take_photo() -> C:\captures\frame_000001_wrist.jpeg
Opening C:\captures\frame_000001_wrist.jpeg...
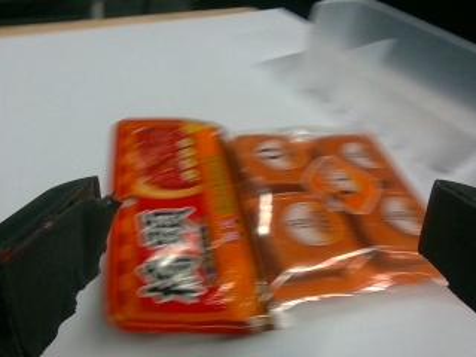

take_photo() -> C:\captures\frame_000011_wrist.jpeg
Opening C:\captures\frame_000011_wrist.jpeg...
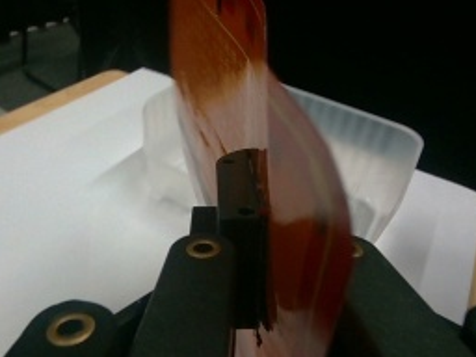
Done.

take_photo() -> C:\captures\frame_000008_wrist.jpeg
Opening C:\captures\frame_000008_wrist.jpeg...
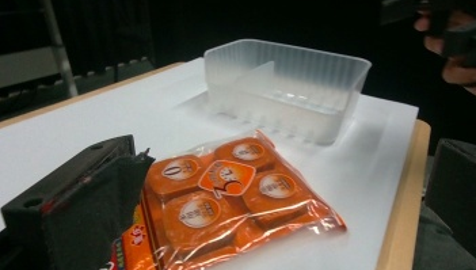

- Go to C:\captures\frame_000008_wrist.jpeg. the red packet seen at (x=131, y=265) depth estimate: 23 cm
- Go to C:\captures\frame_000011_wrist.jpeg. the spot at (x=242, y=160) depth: 10 cm
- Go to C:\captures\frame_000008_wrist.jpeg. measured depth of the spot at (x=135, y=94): 55 cm
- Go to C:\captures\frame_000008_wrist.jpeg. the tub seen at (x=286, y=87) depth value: 53 cm
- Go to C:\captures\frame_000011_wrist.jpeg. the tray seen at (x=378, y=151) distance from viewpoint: 40 cm
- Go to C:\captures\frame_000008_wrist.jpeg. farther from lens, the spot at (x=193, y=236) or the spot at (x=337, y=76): the spot at (x=337, y=76)
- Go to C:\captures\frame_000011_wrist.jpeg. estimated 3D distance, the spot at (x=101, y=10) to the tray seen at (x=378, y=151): 133 cm
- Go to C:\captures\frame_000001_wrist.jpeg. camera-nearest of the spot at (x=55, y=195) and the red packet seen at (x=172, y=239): the spot at (x=55, y=195)
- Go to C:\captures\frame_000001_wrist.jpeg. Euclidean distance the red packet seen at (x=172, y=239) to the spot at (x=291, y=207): 8 cm
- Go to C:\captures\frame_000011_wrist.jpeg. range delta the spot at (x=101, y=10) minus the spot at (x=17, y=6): -75 cm
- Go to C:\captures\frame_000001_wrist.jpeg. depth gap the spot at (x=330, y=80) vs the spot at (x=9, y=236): 32 cm
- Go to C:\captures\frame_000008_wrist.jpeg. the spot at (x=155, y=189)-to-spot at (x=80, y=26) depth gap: 194 cm
